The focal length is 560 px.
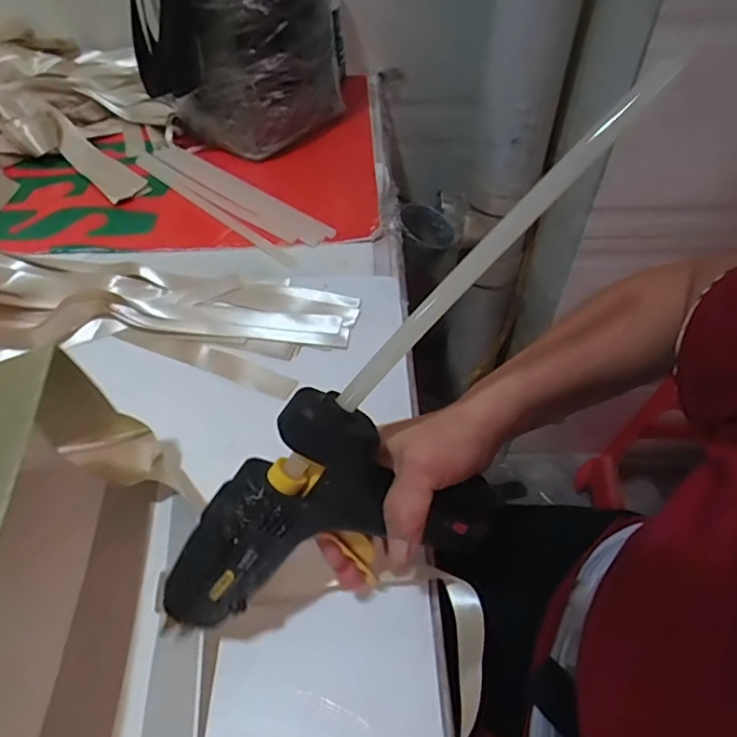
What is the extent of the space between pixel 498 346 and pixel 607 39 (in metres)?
0.570

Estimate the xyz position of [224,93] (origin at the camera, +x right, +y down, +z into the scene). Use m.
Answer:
(-0.174, -0.333, 0.681)

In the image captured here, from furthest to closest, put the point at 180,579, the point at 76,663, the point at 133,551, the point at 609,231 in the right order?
the point at 609,231 > the point at 133,551 > the point at 76,663 > the point at 180,579

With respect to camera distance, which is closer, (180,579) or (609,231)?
(180,579)

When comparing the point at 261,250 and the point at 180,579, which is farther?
the point at 261,250

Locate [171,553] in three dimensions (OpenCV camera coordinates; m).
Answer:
(-0.133, 0.124, 0.379)

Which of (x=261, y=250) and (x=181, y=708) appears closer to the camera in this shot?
(x=181, y=708)

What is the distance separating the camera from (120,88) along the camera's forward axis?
81.9cm

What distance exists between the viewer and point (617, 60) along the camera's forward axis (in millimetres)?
791

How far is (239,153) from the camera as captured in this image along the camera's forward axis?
0.732 m

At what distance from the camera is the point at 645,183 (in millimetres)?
710

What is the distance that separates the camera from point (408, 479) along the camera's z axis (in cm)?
29.8

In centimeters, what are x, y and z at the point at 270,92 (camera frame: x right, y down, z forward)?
(-12.0, -33.7, 68.8)

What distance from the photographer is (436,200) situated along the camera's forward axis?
0.985 meters

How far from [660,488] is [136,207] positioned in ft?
3.514

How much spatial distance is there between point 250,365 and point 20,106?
57.1cm

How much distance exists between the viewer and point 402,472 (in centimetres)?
29.9

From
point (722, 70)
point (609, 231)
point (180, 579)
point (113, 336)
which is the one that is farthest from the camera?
point (609, 231)

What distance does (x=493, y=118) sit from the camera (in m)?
0.904

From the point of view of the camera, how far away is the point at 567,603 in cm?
42.7

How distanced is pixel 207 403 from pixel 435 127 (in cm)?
70.7

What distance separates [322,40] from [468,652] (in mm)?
693

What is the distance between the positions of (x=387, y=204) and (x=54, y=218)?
38.5cm
